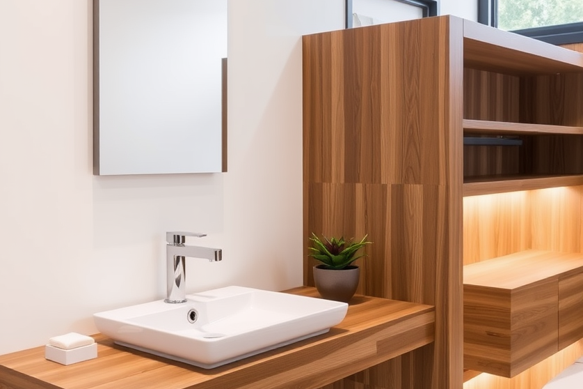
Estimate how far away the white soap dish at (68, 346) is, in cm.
159.5
